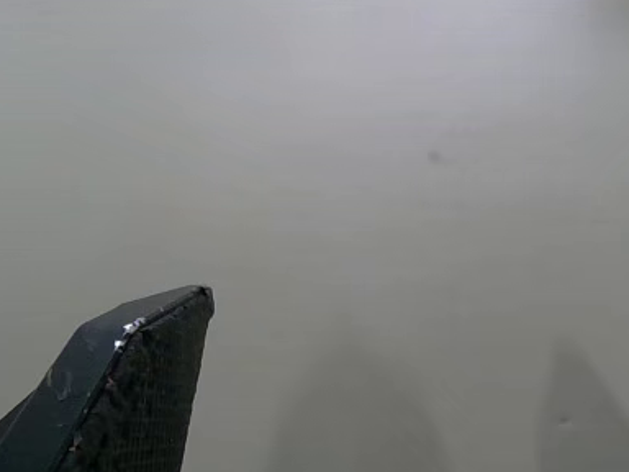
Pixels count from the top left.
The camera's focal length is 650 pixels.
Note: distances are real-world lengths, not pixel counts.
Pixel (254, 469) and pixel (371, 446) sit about 20 mm from each other.
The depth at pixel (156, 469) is 78 mm.
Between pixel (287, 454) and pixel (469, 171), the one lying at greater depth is pixel (469, 171).
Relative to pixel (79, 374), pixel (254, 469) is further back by 40 mm.
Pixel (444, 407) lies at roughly 116 mm from the camera.
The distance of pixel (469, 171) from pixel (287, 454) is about 91 mm.
